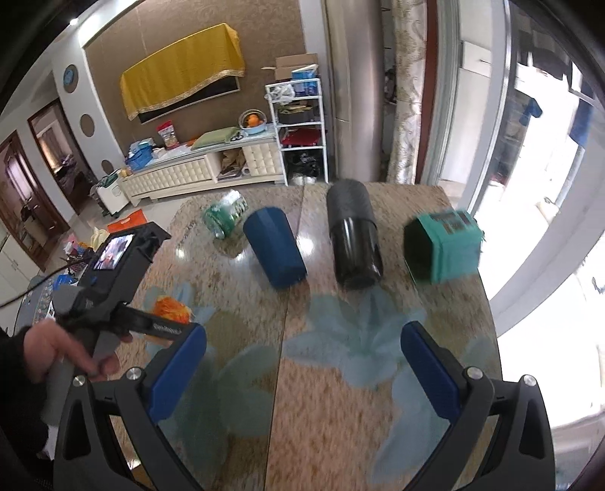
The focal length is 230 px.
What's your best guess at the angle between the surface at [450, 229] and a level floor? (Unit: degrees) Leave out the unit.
1
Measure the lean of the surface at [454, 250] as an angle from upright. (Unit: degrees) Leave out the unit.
32
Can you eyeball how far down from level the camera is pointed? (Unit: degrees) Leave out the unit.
49
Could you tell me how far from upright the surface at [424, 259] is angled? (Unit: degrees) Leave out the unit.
1
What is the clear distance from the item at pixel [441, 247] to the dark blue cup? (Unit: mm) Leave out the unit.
149
